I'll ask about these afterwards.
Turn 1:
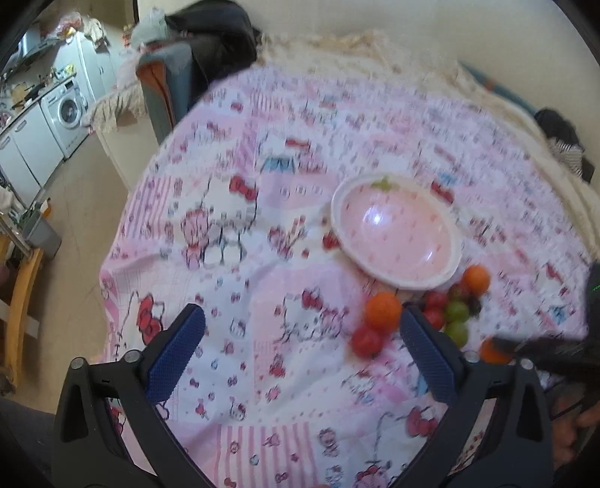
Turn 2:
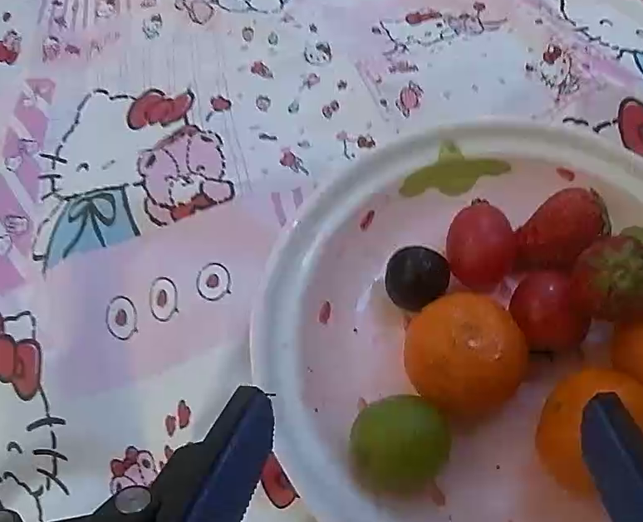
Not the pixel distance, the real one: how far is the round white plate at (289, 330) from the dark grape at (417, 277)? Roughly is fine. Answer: 52 mm
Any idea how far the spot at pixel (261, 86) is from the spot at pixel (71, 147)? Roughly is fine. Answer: 116 mm
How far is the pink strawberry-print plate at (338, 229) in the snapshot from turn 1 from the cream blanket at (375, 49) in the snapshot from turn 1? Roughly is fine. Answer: 1336 mm
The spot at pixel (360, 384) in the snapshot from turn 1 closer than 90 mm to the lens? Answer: no
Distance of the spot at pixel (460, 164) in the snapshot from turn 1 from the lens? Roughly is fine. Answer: 399 mm
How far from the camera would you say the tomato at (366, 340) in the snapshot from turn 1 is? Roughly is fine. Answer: 196 mm
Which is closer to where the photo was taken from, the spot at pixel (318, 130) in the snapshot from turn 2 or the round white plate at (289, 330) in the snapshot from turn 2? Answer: the round white plate at (289, 330) in the snapshot from turn 2
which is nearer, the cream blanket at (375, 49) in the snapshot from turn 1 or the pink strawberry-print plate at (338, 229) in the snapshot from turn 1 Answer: the pink strawberry-print plate
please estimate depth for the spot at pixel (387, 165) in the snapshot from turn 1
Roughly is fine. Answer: 365 mm
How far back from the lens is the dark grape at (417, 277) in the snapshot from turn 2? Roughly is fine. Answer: 189 mm
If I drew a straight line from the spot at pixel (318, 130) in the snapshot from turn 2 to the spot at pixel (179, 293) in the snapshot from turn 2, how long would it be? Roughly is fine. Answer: 101 mm
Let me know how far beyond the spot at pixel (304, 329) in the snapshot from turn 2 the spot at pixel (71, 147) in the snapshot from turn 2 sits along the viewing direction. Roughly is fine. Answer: 75 mm
